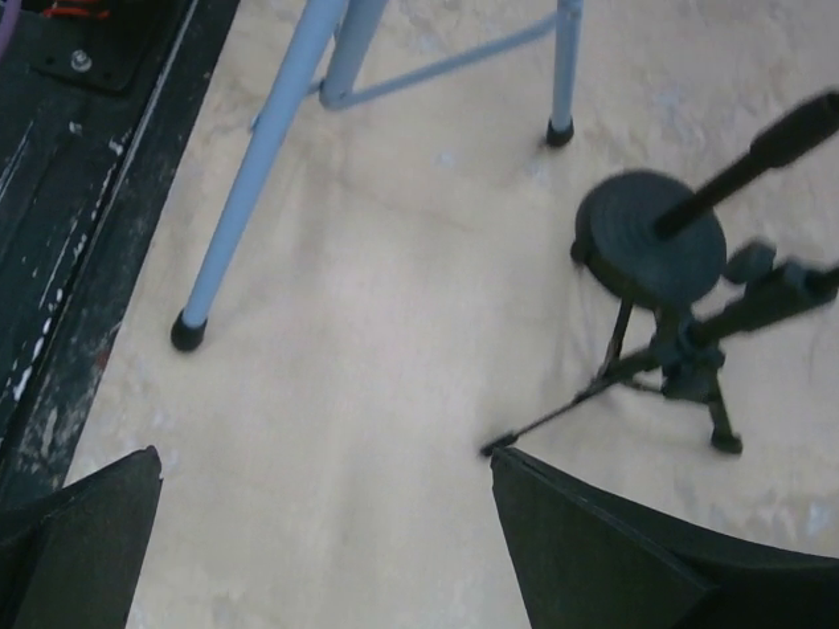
<question>To make the centring error on the black joint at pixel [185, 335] worse, should the camera be rotated right or left?</question>
<answer>right</answer>
<question>Suppose a robot drags the black joint a little to the left. Relative to the image, is that toward the centre or away from the centre?</question>
<answer>away from the centre</answer>
